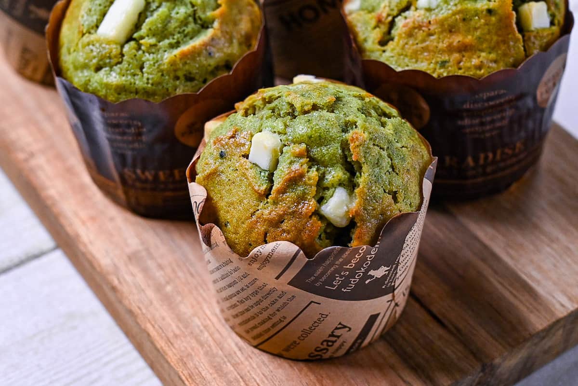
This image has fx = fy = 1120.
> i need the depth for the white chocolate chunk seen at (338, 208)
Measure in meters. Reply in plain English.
About 0.310 metres.
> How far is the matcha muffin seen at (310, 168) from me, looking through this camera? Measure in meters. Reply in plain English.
Depth: 0.315 metres.
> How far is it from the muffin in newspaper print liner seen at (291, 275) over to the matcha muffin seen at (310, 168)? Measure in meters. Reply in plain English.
My estimate is 0.030 metres.
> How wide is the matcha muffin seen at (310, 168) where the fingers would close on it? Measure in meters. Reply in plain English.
About 0.066 metres across.
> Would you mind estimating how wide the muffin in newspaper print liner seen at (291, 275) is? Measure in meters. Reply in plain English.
It measures about 0.071 metres.
